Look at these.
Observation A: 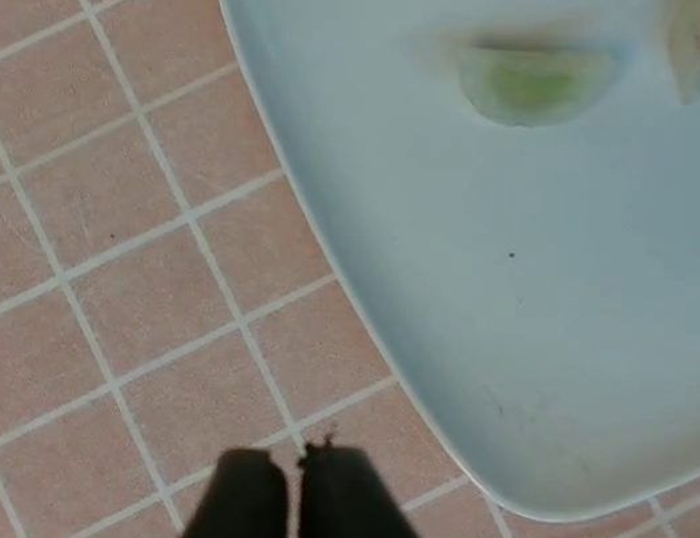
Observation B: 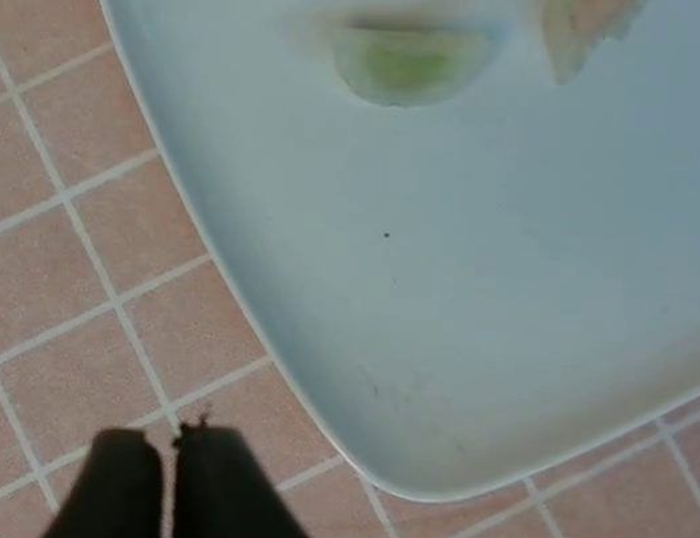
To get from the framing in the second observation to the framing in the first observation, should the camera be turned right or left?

Left

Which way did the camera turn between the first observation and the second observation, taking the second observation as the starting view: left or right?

Left

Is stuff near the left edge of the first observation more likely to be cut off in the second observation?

Yes

